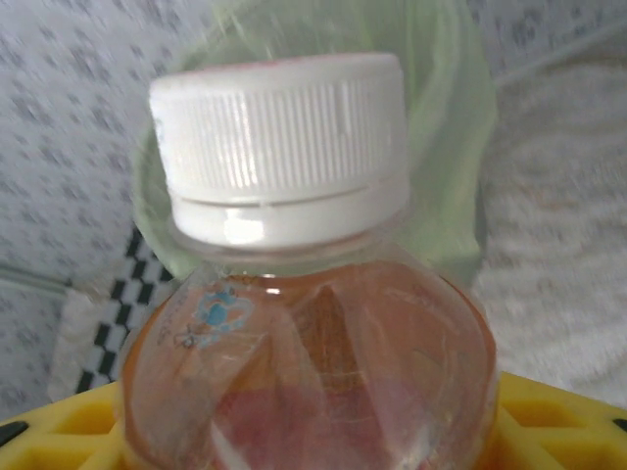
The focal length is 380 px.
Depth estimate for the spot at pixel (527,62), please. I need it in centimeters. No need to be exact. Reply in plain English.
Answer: From where the picture was taken, the spot at pixel (527,62) is about 49 centimeters away.
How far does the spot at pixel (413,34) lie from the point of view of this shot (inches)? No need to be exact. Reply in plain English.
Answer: In camera coordinates, the spot at pixel (413,34) has a depth of 12 inches.
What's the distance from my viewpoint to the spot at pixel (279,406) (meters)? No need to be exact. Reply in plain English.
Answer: From where the picture was taken, the spot at pixel (279,406) is about 0.07 meters away.
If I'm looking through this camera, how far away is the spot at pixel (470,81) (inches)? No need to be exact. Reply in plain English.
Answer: The distance between the lens and the spot at pixel (470,81) is 8 inches.
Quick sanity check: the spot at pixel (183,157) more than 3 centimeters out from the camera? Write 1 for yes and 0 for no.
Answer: 1
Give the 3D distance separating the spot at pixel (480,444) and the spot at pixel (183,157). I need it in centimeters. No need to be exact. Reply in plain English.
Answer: From the spot at pixel (480,444) to the spot at pixel (183,157) it is 7 centimeters.
